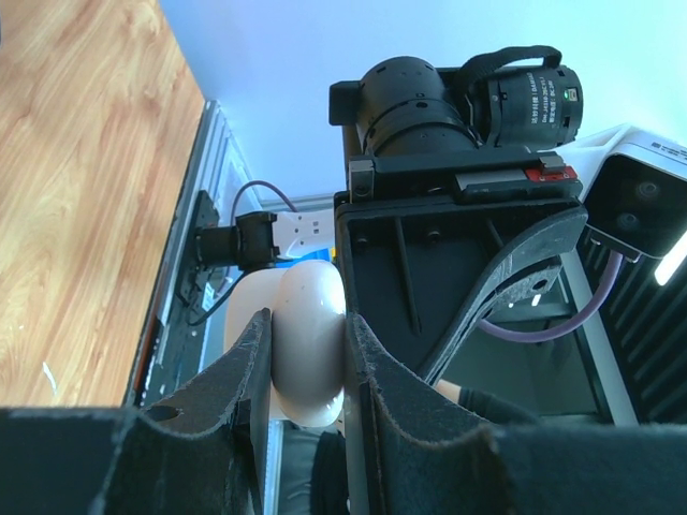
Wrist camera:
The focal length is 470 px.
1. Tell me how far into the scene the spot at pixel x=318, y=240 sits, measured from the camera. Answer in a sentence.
The spot at pixel x=318, y=240 lies at roughly 62.9 cm from the camera.
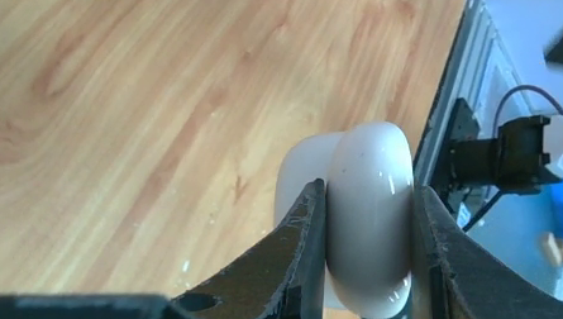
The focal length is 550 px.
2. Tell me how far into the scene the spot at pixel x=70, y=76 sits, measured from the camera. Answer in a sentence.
The spot at pixel x=70, y=76 lies at roughly 36.4 cm from the camera.
